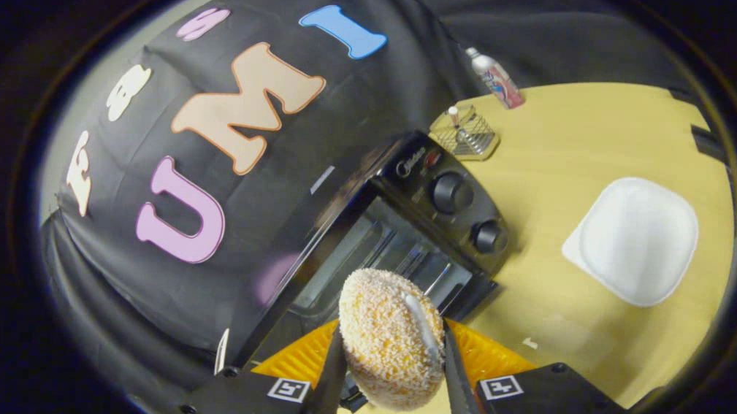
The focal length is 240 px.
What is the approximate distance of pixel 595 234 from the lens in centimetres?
16.6

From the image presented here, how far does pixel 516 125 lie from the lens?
0.415 metres

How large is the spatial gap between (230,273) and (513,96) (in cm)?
94.8

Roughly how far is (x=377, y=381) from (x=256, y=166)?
634mm

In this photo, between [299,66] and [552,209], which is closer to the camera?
[552,209]

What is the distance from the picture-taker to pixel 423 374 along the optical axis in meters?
0.080

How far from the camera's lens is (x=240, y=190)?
594 millimetres

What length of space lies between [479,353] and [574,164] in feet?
1.095

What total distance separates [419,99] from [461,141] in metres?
0.338

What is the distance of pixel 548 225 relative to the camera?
228 mm

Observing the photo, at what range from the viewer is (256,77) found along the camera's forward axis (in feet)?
1.706

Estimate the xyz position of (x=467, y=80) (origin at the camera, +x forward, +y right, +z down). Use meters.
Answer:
(0.712, 0.338, -0.547)

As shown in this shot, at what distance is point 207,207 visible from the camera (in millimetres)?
572

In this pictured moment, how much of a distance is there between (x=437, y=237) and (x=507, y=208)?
17.9 cm

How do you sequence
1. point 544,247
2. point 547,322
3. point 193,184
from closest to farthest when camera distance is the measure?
point 547,322 → point 544,247 → point 193,184

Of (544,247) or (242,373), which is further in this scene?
(544,247)

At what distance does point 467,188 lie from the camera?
16.4 centimetres

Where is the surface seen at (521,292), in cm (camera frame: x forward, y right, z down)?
(20.1, 16.2, 10.2)

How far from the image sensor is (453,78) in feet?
2.276

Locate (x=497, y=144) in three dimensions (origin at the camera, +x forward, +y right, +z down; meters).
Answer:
(0.423, 0.254, -0.154)

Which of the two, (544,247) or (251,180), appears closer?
(544,247)

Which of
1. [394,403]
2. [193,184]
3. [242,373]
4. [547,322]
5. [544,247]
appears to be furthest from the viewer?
[193,184]

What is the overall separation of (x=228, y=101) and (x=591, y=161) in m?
0.802
